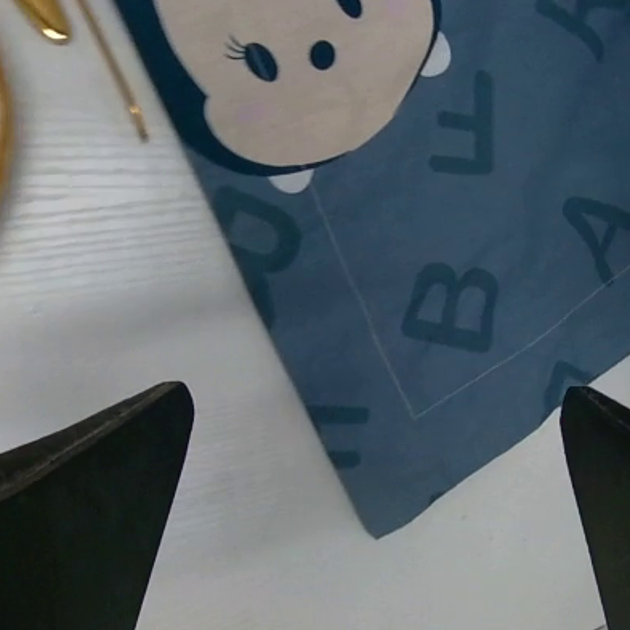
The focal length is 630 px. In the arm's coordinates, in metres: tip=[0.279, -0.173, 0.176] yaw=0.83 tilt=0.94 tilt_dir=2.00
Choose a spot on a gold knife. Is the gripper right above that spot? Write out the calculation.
Gold knife: pixel (40, 2)
Going straight down, the gripper lands at: (228, 348)
Offset right in the picture ≈ -0.074 m
Offset up in the picture ≈ 0.141 m
Picture right, in the arm's axes = (cos(yaw), sin(yaw)) = (cos(0.83), sin(0.83)) = (0.675, 0.738)
Picture up, in the arm's axes = (-sin(yaw), cos(yaw)) = (-0.738, 0.675)
Move = offset right * picture right + offset up * picture up = -0.074 * (0.675, 0.738) + 0.141 * (-0.738, 0.675) = (-0.154, 0.041) m
Goal = tip + move = (0.279, -0.173) + (-0.154, 0.041) = (0.125, -0.132) m
Distance to move = sqrt((-0.154)^2 + 0.041^2) = 0.159 m
Lined up (within 0.02 m)? 0.159 >= 0.02, so no
